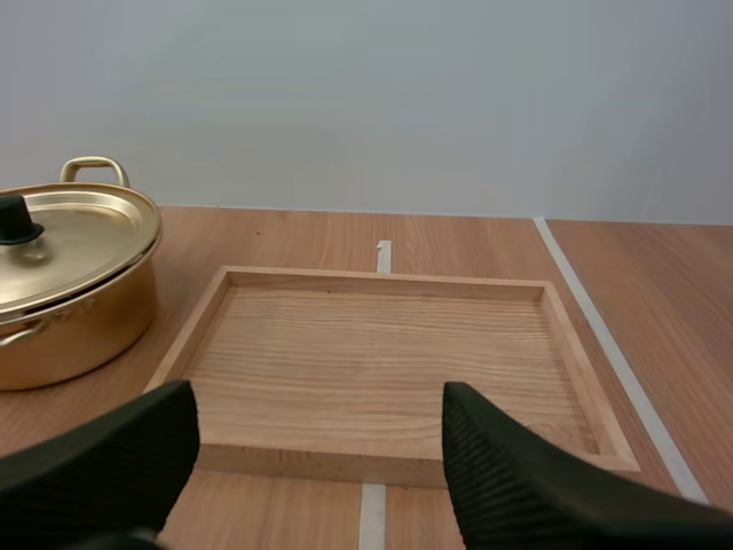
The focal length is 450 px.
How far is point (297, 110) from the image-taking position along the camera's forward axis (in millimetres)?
429

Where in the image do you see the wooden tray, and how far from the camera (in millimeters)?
(389,281), 342 millimeters

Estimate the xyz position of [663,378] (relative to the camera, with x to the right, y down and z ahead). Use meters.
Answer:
(0.194, 0.066, 0.290)

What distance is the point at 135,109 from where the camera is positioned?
1.432 ft

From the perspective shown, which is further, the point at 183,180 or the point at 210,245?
the point at 183,180

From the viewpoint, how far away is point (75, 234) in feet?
0.963

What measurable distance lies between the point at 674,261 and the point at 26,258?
0.511 m

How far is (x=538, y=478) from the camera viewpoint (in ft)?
0.216

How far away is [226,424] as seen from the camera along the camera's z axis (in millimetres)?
249

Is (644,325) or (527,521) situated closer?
(527,521)

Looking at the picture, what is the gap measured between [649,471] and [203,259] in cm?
36.7

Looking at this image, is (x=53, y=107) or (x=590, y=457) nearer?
(x=590, y=457)

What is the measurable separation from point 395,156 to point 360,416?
283mm

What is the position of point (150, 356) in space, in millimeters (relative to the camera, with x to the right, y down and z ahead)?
(-150, 53, 303)

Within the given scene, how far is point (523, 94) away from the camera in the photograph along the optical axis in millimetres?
410

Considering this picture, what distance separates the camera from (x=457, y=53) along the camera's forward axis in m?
0.394

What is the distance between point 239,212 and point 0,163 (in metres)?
0.264

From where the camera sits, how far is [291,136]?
1.456 ft
